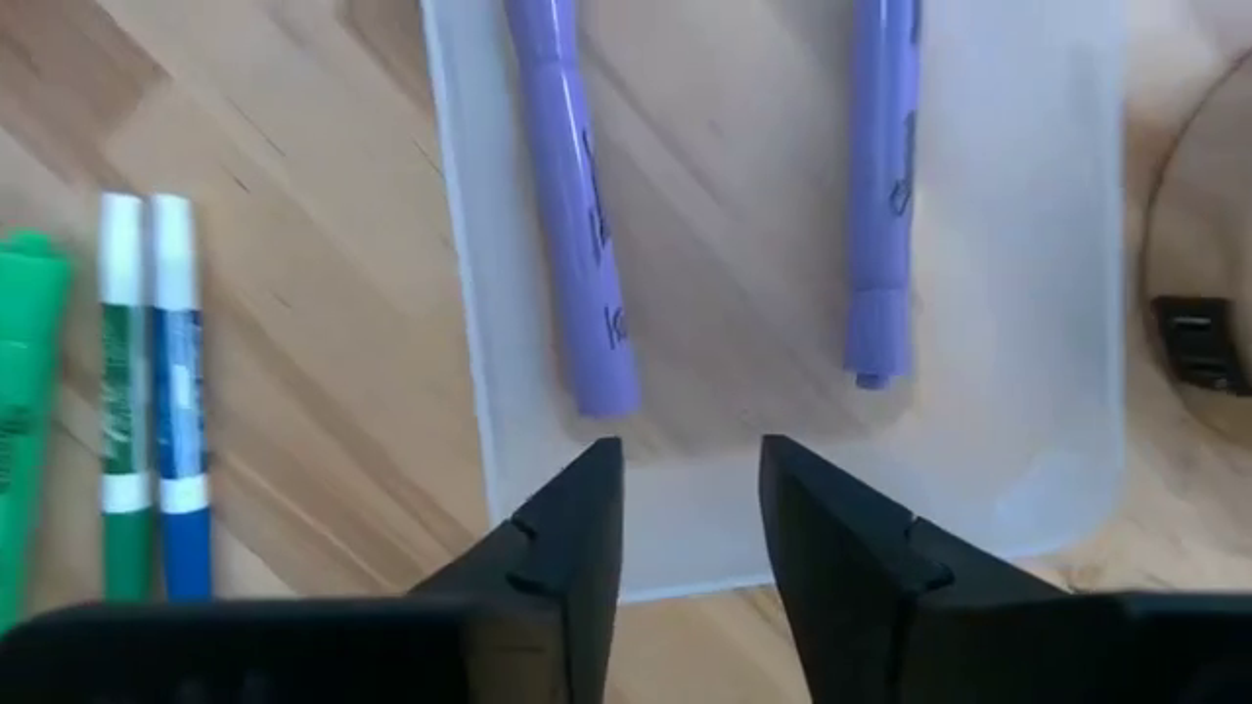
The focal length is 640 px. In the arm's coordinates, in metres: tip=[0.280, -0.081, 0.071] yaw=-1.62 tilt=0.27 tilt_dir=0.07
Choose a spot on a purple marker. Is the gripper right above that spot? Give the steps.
Purple marker: at (597, 349)
Where the gripper would land: (683, 390)
Gap right in the image ≈ -0.023 m
Gap up in the image ≈ 0.014 m
Image right, in the arm's axes = (cos(yaw), sin(yaw)) = (cos(-1.62), sin(-1.62)) = (-0.049, -0.999)
Image up, in the arm's axes = (-sin(yaw), cos(yaw)) = (0.999, -0.049)
Move = gap right × image right + gap up × image up = -0.023 × (-0.049, -0.999) + 0.014 × (0.999, -0.049) = (0.015, 0.022) m
Goal = tip + move = (0.280, -0.081) + (0.015, 0.022) = (0.295, -0.059) m
Distance to move = √(0.015² + 0.022²) = 0.027 m
Lined up (within 0.02 m)? 0.027 ≥ 0.02, so no
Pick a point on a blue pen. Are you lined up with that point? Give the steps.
Blue pen: at (177, 315)
Where the gripper would land: (683, 390)
Gap right in the image ≈ -0.140 m
Gap up in the image ≈ 0.022 m
Image right, in the arm's axes = (cos(yaw), sin(yaw)) = (cos(-1.62), sin(-1.62)) = (-0.049, -0.999)
Image up, in the arm's axes = (-sin(yaw), cos(yaw)) = (0.999, -0.049)
Move = gap right × image right + gap up × image up = -0.140 × (-0.049, -0.999) + 0.022 × (0.999, -0.049) = (0.029, 0.139) m
Goal = tip + move = (0.280, -0.081) + (0.029, 0.139) = (0.309, 0.058) m
Distance to move = √(0.029² + 0.139²) = 0.142 m
Lined up (within 0.02 m)? 0.142 ≥ 0.02, so no
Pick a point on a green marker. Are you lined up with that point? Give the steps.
Green marker: at (32, 263)
Where the gripper would land: (683, 390)
Gap right in the image ≈ -0.173 m
Gap up in the image ≈ 0.036 m
Image right, in the arm's axes = (cos(yaw), sin(yaw)) = (cos(-1.62), sin(-1.62)) = (-0.049, -0.999)
Image up, in the arm's axes = (-sin(yaw), cos(yaw)) = (0.999, -0.049)
Move = gap right × image right + gap up × image up = -0.173 × (-0.049, -0.999) + 0.036 × (0.999, -0.049) = (0.044, 0.171) m
Goal = tip + move = (0.280, -0.081) + (0.044, 0.171) = (0.324, 0.090) m
Distance to move = √(0.044² + 0.171²) = 0.177 m
Lined up (within 0.02 m)? 0.177 ≥ 0.02, so no
